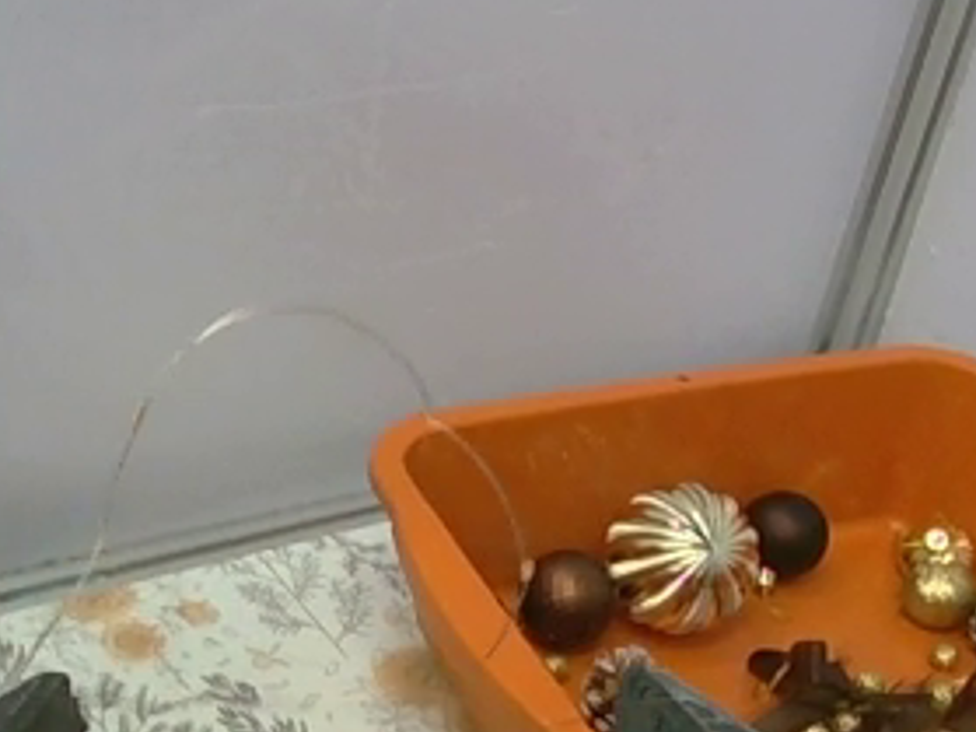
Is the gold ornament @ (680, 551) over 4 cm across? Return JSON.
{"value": true}
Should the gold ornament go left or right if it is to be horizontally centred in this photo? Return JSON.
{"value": "left"}
